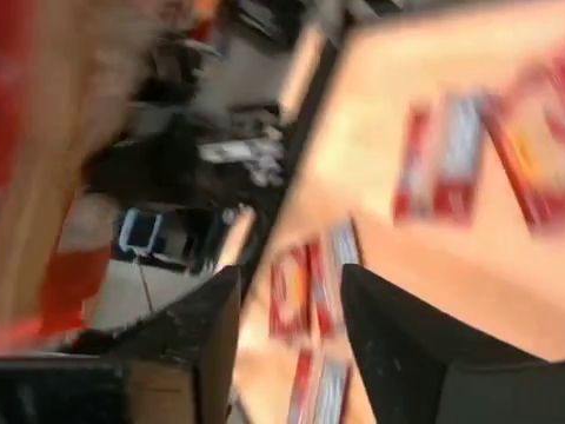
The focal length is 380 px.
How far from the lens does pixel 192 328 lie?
0.067m

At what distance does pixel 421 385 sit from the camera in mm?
67

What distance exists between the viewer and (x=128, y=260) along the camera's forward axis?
2.702 m

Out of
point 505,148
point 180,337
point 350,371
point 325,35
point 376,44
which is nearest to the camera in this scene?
point 180,337

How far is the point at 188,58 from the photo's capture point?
24.0cm

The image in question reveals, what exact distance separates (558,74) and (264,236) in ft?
1.737

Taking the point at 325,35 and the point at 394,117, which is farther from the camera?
the point at 325,35

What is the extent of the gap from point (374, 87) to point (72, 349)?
694 mm

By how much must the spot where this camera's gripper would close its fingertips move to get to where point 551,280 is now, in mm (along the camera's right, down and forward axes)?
(236, 42, 246)

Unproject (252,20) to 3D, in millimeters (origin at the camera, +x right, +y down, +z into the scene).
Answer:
(-218, -1369, 2728)

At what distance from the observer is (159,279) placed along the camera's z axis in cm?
360.2

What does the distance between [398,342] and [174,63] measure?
8.64 inches

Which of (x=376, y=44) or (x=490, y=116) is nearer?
(x=490, y=116)

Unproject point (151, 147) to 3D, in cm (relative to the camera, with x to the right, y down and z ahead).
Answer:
(-7.4, -3.6, 21.1)

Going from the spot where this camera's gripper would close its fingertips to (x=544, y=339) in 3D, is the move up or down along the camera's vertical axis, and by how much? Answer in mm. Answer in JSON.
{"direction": "down", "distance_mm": 91}

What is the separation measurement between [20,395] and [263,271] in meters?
0.737

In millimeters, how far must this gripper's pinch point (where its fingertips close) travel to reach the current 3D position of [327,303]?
477

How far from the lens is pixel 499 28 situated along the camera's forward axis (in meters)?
0.468

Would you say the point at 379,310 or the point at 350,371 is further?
the point at 350,371

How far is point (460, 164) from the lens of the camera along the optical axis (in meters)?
0.449

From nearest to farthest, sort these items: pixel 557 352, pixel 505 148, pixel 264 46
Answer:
1. pixel 557 352
2. pixel 505 148
3. pixel 264 46

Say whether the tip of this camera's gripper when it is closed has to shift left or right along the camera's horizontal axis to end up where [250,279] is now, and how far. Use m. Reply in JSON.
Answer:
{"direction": "left", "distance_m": 0.070}

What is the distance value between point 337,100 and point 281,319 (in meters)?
0.405

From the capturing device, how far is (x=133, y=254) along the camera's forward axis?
267.3cm

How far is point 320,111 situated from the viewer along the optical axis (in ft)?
2.462

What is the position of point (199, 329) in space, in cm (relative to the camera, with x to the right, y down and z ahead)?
(-1.5, 2.1, 6.6)

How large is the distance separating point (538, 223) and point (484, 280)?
0.075 m
